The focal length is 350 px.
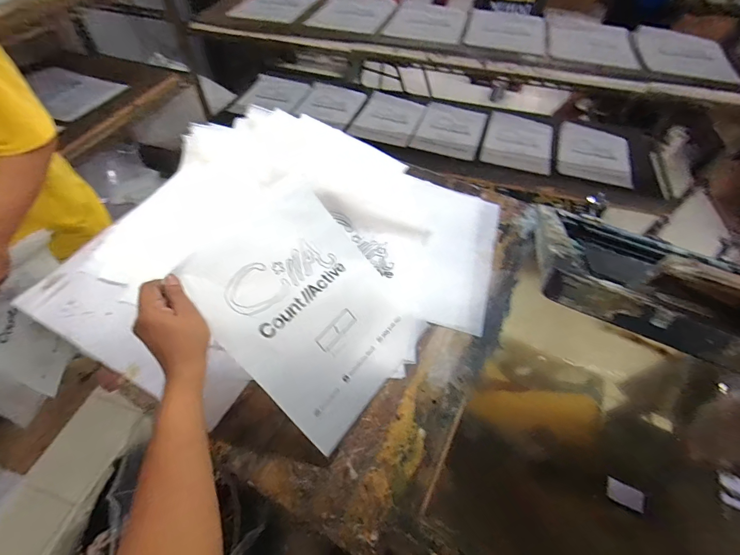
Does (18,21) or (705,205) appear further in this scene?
(705,205)

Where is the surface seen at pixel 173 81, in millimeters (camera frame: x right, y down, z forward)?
(-824, -820, 1482)

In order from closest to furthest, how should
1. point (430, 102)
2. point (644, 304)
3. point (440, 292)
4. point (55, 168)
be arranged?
point (644, 304) → point (440, 292) → point (55, 168) → point (430, 102)

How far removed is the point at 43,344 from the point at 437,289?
93.4 centimetres

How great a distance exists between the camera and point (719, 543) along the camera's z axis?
0.48 metres

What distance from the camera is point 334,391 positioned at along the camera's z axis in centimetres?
51.8

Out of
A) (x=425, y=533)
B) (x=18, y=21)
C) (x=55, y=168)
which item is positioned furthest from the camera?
(x=18, y=21)

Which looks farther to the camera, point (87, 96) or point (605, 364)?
point (87, 96)

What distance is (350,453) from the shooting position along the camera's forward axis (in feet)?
1.63

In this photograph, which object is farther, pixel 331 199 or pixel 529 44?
pixel 529 44

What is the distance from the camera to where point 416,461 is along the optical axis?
49.7 cm

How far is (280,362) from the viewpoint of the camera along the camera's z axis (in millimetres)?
489

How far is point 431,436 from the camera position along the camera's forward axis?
0.52 meters

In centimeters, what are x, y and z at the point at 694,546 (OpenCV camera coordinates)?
(45.8, 38.0, 49.9)

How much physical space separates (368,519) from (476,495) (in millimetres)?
425

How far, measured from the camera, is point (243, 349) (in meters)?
0.47

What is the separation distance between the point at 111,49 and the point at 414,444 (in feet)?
6.70

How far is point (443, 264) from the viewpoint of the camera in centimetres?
70.1

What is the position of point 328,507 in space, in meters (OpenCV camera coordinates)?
(-0.053, 0.298, 0.458)

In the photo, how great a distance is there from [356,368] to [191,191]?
529 mm

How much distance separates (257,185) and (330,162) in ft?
0.53

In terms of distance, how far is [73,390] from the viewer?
1.31 meters

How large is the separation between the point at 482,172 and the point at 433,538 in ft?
4.48
